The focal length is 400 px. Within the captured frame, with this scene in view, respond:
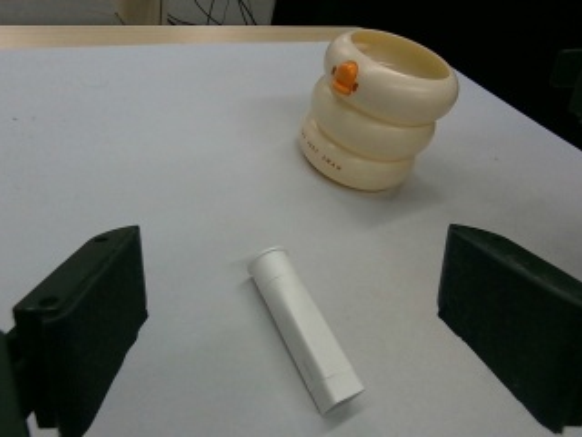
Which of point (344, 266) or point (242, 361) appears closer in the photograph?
point (242, 361)

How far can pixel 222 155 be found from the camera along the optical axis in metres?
0.318

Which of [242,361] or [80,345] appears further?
[242,361]

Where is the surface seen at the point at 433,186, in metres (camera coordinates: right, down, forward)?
(0.130, -0.029, 0.372)

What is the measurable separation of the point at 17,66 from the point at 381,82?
30.8 centimetres

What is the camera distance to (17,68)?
1.060ft

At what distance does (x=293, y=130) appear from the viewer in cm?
37.4

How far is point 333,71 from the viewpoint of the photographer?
0.283 m

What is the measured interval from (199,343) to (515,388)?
15.5cm

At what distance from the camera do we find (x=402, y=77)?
0.266 metres

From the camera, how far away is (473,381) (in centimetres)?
23.6

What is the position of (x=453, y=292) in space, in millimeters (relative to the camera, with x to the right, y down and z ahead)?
(38, 17, 96)

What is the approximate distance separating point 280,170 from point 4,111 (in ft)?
0.713

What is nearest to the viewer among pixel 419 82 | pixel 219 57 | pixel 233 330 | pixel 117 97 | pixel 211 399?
pixel 211 399

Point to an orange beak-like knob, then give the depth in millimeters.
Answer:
(344,77), 274 millimeters

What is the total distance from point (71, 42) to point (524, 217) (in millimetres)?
483

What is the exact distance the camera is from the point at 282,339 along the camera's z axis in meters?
0.218

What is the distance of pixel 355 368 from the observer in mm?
219
